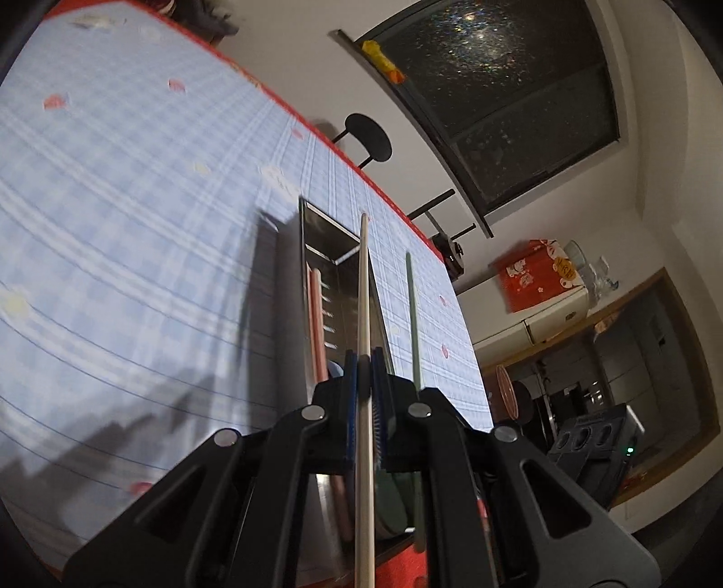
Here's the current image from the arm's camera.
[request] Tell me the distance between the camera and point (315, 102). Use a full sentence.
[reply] Measured from the camera, point (315, 102) is 1.008m away.
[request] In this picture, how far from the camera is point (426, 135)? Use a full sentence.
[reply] Along the camera's viewing axis, point (426, 135) is 1.179m out.
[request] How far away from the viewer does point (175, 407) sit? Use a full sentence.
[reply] Point (175, 407) sits 0.113m from the camera.
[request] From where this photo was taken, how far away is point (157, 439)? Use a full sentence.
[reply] The picture puts point (157, 439) at a depth of 0.096m.
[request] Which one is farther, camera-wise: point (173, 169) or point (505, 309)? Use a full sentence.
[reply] Looking at point (173, 169) and point (505, 309), the one further back is point (505, 309).
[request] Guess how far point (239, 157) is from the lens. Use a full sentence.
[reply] Relative to the camera, point (239, 157) sits at a depth of 0.252m.
